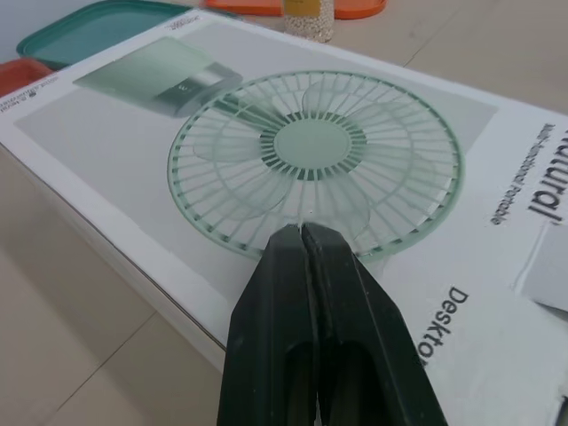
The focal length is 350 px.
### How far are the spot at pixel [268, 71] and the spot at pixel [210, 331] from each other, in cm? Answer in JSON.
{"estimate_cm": 12.6}

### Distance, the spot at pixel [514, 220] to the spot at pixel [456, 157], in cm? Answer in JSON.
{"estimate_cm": 2.9}

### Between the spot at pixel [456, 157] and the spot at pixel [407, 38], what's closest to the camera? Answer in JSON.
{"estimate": "spot at pixel [456, 157]"}

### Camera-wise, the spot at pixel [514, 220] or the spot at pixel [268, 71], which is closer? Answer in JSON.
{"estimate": "spot at pixel [514, 220]"}

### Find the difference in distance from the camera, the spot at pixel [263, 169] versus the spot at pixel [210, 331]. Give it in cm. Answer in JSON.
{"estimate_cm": 3.5}

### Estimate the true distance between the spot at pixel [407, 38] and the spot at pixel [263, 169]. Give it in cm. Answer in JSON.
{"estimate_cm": 34.3}

